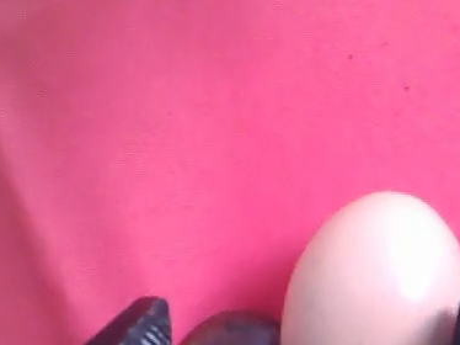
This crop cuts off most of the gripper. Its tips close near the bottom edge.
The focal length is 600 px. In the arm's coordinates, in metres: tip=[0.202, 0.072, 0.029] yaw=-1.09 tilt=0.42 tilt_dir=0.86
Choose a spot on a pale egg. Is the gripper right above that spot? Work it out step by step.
Pale egg: pixel (379, 284)
Going straight down, the gripper lands at: (318, 343)
Error right in the image: about 0.012 m
Error up in the image: about 0.013 m
Image right, in the arm's axes = (cos(yaw), sin(yaw)) = (cos(-1.09), sin(-1.09)) = (0.462, -0.887)
Image up, in the arm's axes = (-sin(yaw), cos(yaw)) = (0.887, 0.462)
Move = error right * image right + error up * image up = 0.012 * (0.462, -0.887) + 0.013 * (0.887, 0.462) = (0.017, -0.005) m
Target = tip + move = (0.202, 0.072) + (0.017, -0.005) = (0.219, 0.067) m
Length of the move = sqrt(0.017^2 + (-0.005)^2) = 0.018 m
Lined up (within 0.02 m)? 0.018 < 0.02, so yes
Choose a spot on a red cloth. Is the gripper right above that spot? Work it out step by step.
Red cloth: pixel (162, 83)
Going straight down, the gripper lands at: (318, 343)
Error right in the image: about -0.050 m
Error up in the image: about 0.060 m
Image right, in the arm's axes = (cos(yaw), sin(yaw)) = (cos(-1.09), sin(-1.09)) = (0.462, -0.887)
Image up, in the arm's axes = (-sin(yaw), cos(yaw)) = (0.887, 0.462)
Move = error right * image right + error up * image up = -0.050 * (0.462, -0.887) + 0.060 * (0.887, 0.462) = (0.030, 0.072) m
Target = tip + move = (0.202, 0.072) + (0.030, 0.072) = (0.232, 0.144) m
Length of the move = sqrt(0.030^2 + 0.072^2) = 0.078 m
Lined up (within 0.02 m)? 0.078 >= 0.02, so no
